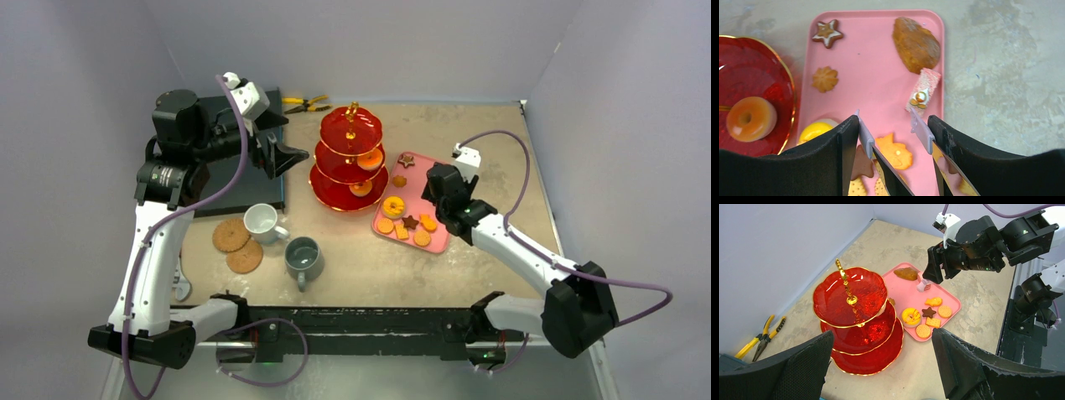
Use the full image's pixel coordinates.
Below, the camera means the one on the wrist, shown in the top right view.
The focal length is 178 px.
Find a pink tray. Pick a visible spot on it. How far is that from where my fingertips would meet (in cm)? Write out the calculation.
Where the fingertips would meet: pixel (893, 119), depth ~ 15.0 cm
Pink tray: pixel (874, 61), depth ~ 28.6 cm
Ahead = object depth - fingertip depth = 28.6 - 15.0 = 13.6 cm
Right of the fingertips ~ -3.2 cm
Down from the fingertips ~ -7.9 cm
Straight-line distance = sqrt(ahead**2 + right**2 + down**2) = sqrt(13.6**2 + (-3.2)**2 + (-7.9)**2) = 16.1 cm
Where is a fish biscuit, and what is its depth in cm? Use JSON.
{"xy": [895, 153], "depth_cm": 25.3}
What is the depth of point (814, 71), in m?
0.29
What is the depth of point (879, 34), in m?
0.29
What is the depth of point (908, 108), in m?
0.25
